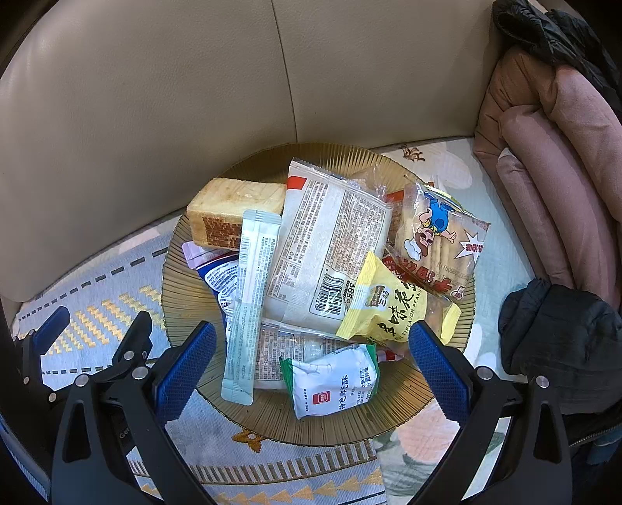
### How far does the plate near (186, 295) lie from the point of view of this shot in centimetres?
20.3cm.

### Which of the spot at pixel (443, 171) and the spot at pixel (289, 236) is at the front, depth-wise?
The spot at pixel (289, 236) sits closer.

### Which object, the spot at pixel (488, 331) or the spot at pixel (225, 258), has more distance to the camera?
It's the spot at pixel (488, 331).

